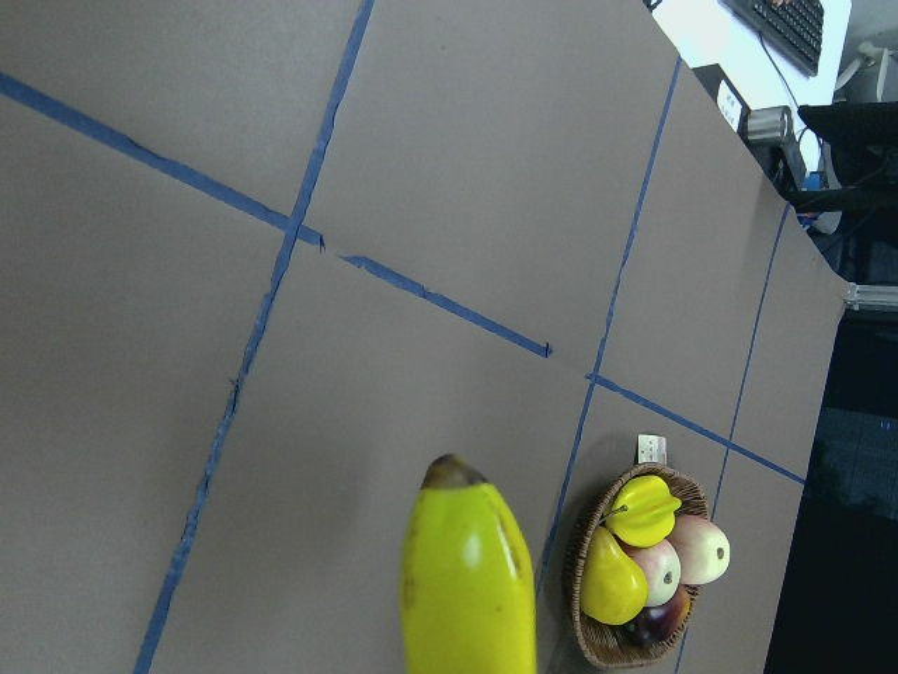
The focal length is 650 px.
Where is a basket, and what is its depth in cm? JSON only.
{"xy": [606, 646], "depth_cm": 72.8}
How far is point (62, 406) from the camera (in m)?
0.351
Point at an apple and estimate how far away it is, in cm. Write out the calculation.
Position in the image: (696, 539)
Edge pixels: (691, 516), (710, 580)
Span in pixels = √((710 - 691)² + (580 - 516)²) = 67 px
Real span ≈ 7.8 cm
Distance from the camera = focal length × real span / span in pixels = 650 × 7.8 / 67 = 75.7 cm
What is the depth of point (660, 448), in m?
0.824
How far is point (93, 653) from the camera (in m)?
0.375
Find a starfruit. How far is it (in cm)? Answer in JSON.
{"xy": [640, 520], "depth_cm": 69.3}
